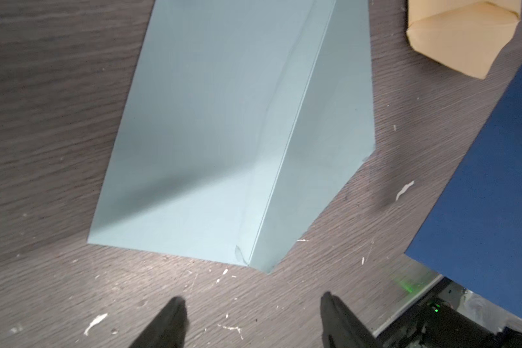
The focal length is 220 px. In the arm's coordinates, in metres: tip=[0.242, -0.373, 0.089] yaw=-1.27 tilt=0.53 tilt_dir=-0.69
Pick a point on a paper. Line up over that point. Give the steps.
Paper: pixel (459, 31)
Going straight down, the gripper lands at: (210, 246)
Offset right in the image ~ 0.248 m
Offset up in the image ~ 0.165 m
Image right, in the arm's axes = (cos(yaw), sin(yaw)) = (cos(-1.27), sin(-1.27)) = (0.296, -0.955)
Image up, in the arm's axes = (-sin(yaw), cos(yaw)) = (0.955, 0.296)
Move = offset right * image right + offset up * image up = 0.248 * (0.296, -0.955) + 0.165 * (0.955, 0.296) = (0.231, -0.188) m
New position = tip + move = (0.242, -0.373) + (0.231, -0.188) = (0.473, -0.561) m
Distance to move = sqrt(0.231**2 + (-0.188)**2) = 0.298 m
Lined up before the move (within 0.02 m)? 0.298 >= 0.02, so no
